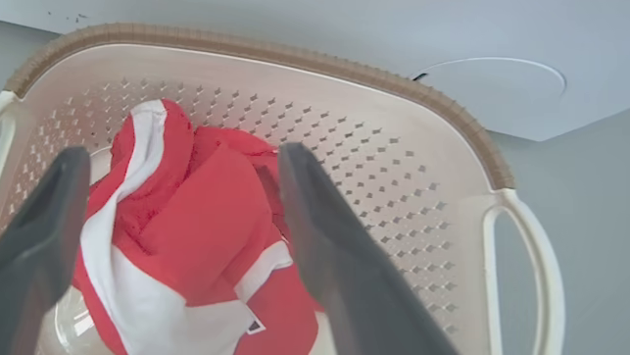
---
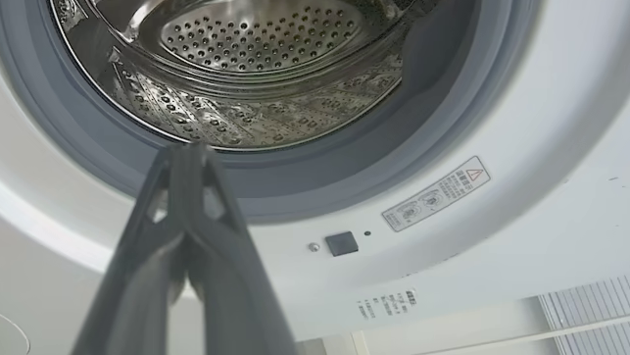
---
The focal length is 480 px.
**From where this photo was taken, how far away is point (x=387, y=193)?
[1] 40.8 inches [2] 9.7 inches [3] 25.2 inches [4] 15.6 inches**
[4]

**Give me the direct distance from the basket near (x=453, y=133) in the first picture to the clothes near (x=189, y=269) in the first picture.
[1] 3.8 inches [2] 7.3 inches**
[2]

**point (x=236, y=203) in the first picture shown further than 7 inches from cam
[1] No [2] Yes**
[2]

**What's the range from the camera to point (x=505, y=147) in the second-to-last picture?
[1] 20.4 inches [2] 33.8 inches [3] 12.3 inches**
[1]

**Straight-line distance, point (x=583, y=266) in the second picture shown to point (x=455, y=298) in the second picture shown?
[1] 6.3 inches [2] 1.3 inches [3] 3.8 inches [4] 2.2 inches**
[3]

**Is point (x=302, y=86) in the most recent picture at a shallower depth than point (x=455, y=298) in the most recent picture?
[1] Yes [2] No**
[2]

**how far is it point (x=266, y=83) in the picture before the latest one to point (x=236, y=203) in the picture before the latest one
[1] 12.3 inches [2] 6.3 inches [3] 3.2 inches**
[3]

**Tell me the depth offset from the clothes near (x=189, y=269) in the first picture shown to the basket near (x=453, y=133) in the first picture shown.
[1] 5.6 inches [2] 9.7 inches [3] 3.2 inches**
[3]

